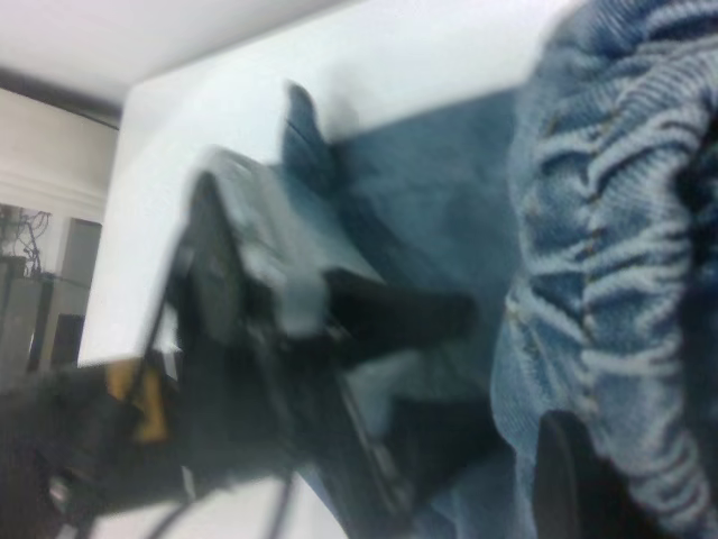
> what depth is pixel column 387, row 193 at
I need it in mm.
413
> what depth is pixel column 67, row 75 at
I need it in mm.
857
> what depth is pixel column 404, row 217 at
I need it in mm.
398
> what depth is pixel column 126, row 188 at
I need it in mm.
835
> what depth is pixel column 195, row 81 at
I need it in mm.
699
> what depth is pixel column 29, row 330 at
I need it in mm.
1591
